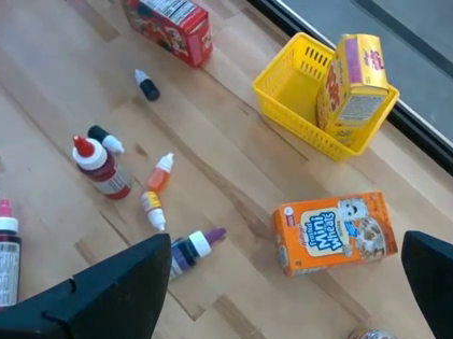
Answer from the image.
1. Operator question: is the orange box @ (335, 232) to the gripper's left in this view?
no
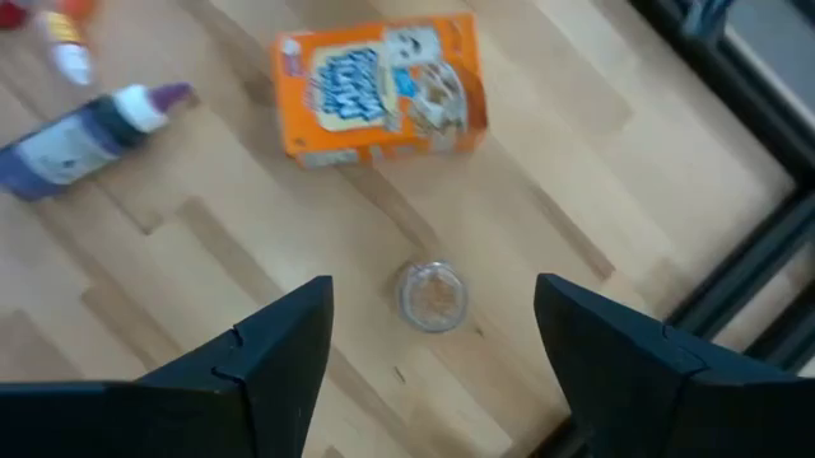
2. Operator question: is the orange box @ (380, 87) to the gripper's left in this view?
yes
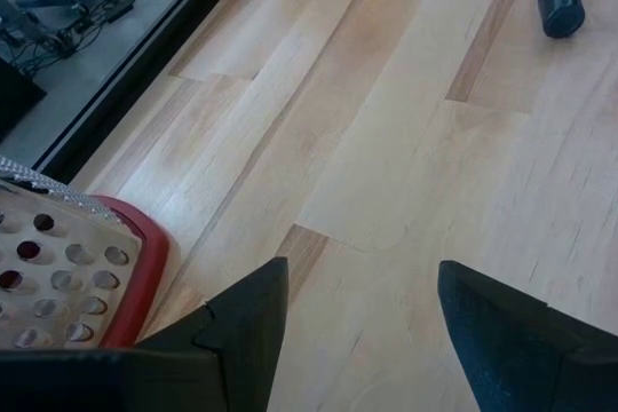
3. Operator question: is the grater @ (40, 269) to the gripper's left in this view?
yes
